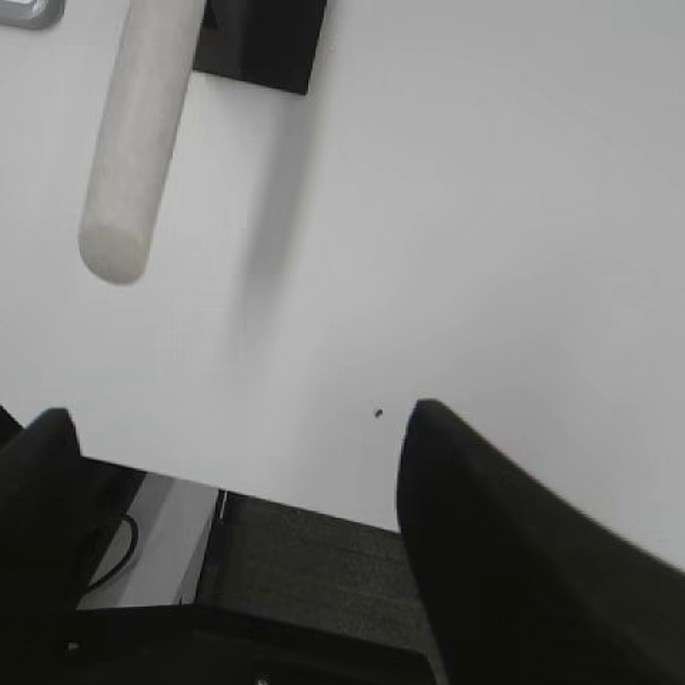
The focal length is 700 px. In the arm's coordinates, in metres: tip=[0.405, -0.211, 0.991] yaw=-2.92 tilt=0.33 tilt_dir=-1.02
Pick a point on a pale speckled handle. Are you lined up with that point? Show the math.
Pale speckled handle: at (153, 67)
Going straight down, the gripper lands at: (284, 317)
Gap right in the image ≈ -0.027 m
Gap up in the image ≈ 0.080 m
Image right, in the arm's axes = (cos(yaw), sin(yaw)) = (cos(-2.92), sin(-2.92)) = (-0.976, -0.220)
Image up, in the arm's axes = (-sin(yaw), cos(yaw)) = (0.220, -0.976)
Move = gap right · image right + gap up · image up = -0.027 · (-0.976, -0.220) + 0.080 · (0.220, -0.976) = (0.044, -0.072) m
New position = tip + move = (0.405, -0.211) + (0.044, -0.072) = (0.449, -0.283) m
Length of the move = √(0.044² + (-0.072)²) = 0.084 m
Lined up (within 0.02 m)? 0.084 ≥ 0.02, so no
